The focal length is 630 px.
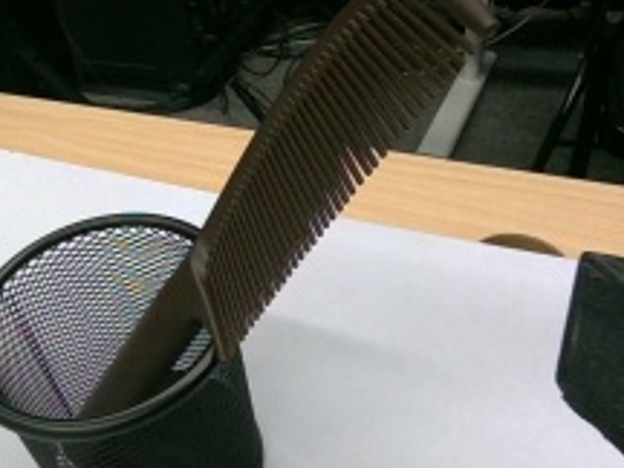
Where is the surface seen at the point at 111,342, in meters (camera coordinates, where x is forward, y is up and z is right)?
(0.250, -0.045, -0.083)

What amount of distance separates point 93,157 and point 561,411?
348mm

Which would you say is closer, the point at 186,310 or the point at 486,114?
the point at 186,310

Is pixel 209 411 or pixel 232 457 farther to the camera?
pixel 232 457

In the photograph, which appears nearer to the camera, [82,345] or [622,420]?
[622,420]

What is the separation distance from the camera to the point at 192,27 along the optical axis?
1.583 metres

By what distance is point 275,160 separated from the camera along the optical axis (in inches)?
6.55

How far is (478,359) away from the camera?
288mm

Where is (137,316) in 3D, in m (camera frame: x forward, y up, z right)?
(0.243, -0.033, -0.070)

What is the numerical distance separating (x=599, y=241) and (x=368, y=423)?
0.184 metres

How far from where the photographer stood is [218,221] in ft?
0.600

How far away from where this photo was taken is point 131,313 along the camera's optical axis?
24.2 cm

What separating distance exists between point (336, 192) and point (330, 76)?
2.9cm

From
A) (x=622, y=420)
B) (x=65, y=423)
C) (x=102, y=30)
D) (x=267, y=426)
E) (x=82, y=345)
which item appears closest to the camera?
(x=622, y=420)

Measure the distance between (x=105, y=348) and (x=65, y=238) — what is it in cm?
6.0

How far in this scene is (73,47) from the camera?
1547 mm

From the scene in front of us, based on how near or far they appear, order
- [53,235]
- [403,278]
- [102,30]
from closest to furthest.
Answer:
[53,235] → [403,278] → [102,30]

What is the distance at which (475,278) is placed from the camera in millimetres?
323

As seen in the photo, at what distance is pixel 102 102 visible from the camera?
1.640m

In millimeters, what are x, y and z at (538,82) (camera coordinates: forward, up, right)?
(1694, 380, 554)

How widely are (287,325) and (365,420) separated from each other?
0.198 feet

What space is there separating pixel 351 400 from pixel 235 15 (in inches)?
66.96

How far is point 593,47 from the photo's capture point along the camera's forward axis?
841 millimetres
